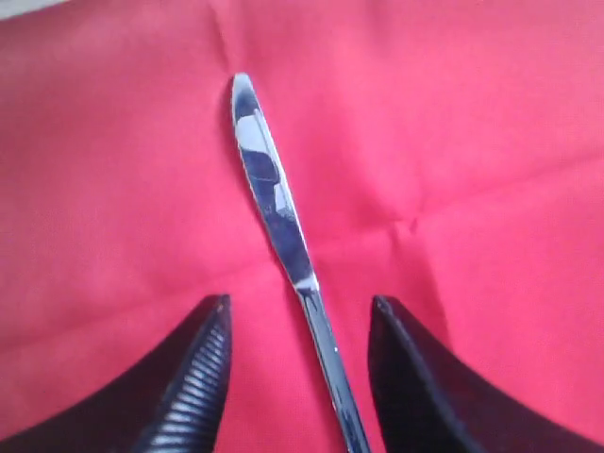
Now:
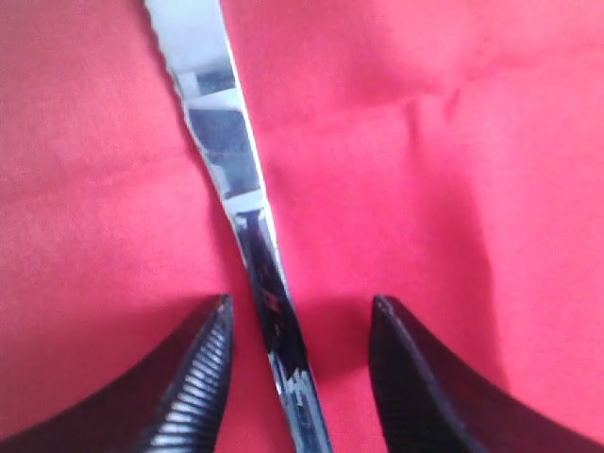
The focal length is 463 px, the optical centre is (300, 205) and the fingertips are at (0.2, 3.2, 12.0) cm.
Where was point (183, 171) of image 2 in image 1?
[270, 270]
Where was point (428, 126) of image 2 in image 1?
[402, 239]
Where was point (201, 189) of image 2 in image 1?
[280, 280]
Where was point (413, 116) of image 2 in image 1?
[393, 236]
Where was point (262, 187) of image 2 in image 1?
[314, 275]
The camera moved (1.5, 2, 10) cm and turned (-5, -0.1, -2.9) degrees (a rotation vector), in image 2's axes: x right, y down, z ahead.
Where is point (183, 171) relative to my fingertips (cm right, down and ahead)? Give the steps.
Match in image 1: (270, 270)
Lens distortion: small
Without the rotation = (270, 270) rotated by (5, 0.1, 2.9) degrees = (269, 228)
Shift in x = 269 - 183 = 86 px
Pixels from centre = 269 - 300 = -31 px
Depth = (focal length × move right - pixels from centre × move ahead) / shift = (463 × 1.5 - (-31) × 10) / 86 = (694.5 - (-310)) / 86 = 1004.5 / 86 = 11.7 cm
Right of the camera = (x - centre x) × depth / focal length = (183 - 300) × 11.7 / 463 = -3.0 cm
Down from the camera = (y - centre y) × depth / focal length = (171 - 205) × 11.7 / 463 = -0.9 cm
From the fingertips = (right, down, depth) - fingertips = (-3.0, -0.9, 11.7) - (0.2, 3.2, 12.0) = (-3.2, -4.1, -0.3) cm
Would closing now pinch that exact spot? no
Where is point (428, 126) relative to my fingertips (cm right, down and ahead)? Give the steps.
Match in image 1: (402, 239)
Lens distortion: small
Without the rotation = (402, 239) rotated by (5, 0.1, 2.9) degrees = (402, 204)
Shift in y = 204 - 126 = 78 px
Pixels from centre = 204 - 205 = -1 px
Depth = (focal length × move down - pixels from centre × move ahead) / shift = (463 × 2 - (-1) × 10) / 78 = (926 - (-10)) / 78 = 936 / 78 = 12.0 cm
Right of the camera = (x - centre x) × depth / focal length = (428 - 300) × 12.0 / 463 = 3.3 cm
Down from the camera = (y - centre y) × depth / focal length = (126 - 205) × 12.0 / 463 = -2.0 cm
From the fingertips = (right, down, depth) - fingertips = (3.3, -2.0, 12.0) - (0.2, 3.2, 12.0) = (3.1, -5.2, 0.0) cm
Would closing now pinch that exact spot? no
